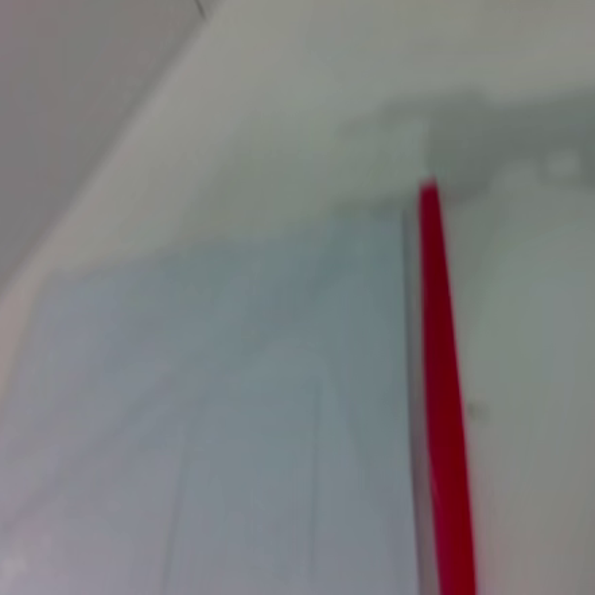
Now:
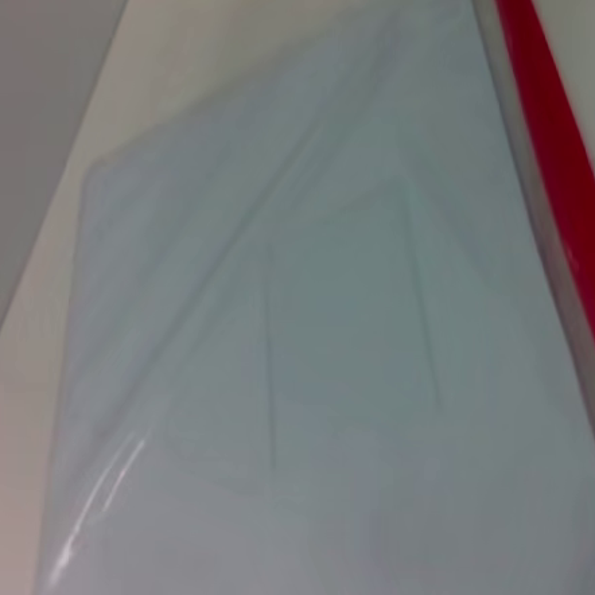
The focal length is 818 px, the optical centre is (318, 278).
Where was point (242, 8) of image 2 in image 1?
[222, 175]
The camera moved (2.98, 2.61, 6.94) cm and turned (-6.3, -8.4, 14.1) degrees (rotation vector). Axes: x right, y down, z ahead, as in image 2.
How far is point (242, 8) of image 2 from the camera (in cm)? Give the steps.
Same point in image 1: (222, 175)
Lens distortion: small
With the camera's turn undone = (222, 175) rotated by (6.3, 8.4, -14.1) degrees = (307, 96)
Disparity in y = 96 − 8 = 88 px
Pixels from centre = 96 − 278 = -182 px
Depth = (focal length × move down − pixels from centre × move ahead) ÷ disparity = (818 × 2.61 − (-182) × 6.94) ÷ 88 = (2134.98 − (-1263.08)) ÷ 88 = 3398.06 ÷ 88 = 38.6 cm
